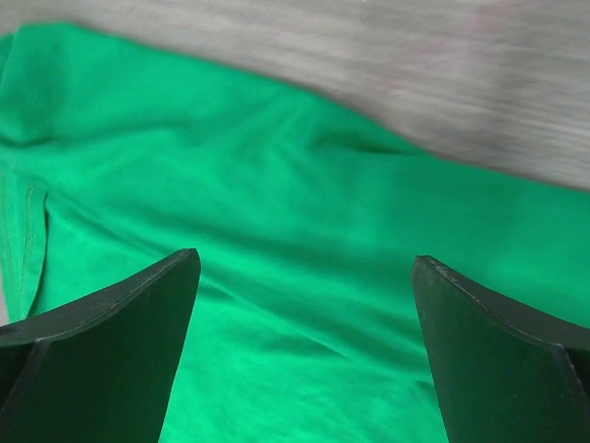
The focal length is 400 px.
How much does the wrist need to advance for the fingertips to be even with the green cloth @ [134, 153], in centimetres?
about 11.5 centimetres
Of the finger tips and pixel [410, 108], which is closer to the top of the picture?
pixel [410, 108]
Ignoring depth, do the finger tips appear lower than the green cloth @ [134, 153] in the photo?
yes
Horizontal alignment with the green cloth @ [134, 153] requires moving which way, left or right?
left
